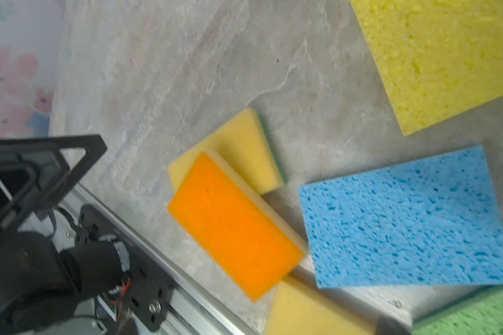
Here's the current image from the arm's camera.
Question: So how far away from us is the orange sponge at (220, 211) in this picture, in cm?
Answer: The depth is 23.6 centimetres.

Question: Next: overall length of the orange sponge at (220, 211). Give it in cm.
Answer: It comes to about 11.4 centimetres.

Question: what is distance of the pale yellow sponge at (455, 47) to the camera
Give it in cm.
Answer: Approximately 17.2 centimetres.

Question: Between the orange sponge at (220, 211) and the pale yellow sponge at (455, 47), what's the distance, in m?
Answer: Around 0.196 metres.

